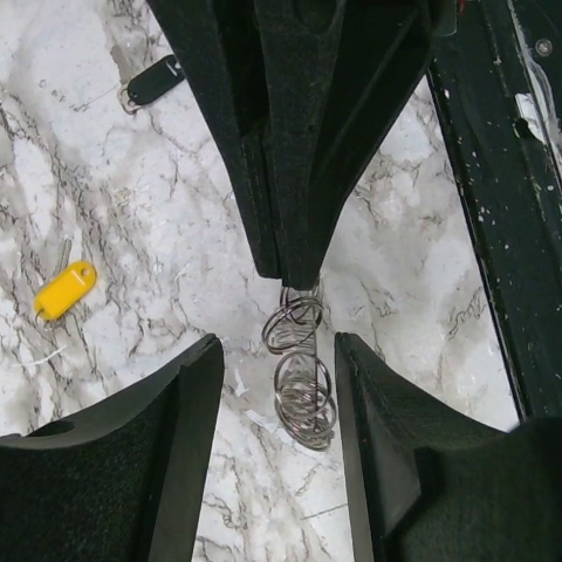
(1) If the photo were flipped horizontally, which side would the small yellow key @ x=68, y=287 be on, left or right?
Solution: right
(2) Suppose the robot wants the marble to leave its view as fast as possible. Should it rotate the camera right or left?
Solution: right
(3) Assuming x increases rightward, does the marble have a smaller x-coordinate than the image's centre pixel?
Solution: yes
